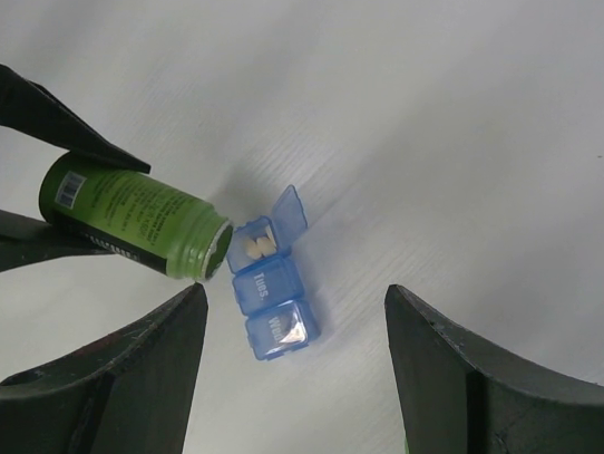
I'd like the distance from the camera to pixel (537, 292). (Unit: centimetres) 22.8 centimetres.
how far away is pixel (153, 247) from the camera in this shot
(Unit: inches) 9.2 inches.
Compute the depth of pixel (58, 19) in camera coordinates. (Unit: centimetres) 43.2 centimetres.
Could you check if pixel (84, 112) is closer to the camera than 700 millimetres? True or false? True.
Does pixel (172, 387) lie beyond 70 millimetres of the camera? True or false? True.
